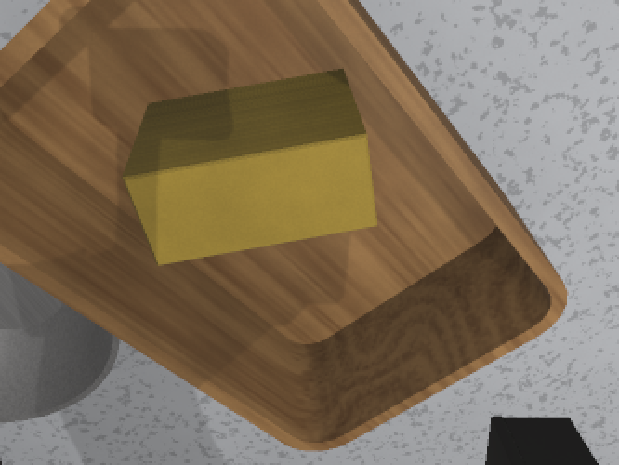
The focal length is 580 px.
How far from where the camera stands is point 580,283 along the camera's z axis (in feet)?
0.998

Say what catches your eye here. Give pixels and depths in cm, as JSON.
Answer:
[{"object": "block", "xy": [251, 168], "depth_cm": 17.8}, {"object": "bin", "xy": [259, 311], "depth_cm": 29.2}]

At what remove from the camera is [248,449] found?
36.5 centimetres

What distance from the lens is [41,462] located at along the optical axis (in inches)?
13.96

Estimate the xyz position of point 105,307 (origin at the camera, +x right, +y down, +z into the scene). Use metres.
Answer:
(-0.072, 0.026, 0.209)

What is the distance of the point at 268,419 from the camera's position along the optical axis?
0.827 ft

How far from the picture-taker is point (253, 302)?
288 mm

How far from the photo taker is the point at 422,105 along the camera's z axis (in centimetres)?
16.8

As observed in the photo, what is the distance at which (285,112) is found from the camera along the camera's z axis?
7.67 inches

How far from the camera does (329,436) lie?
266mm
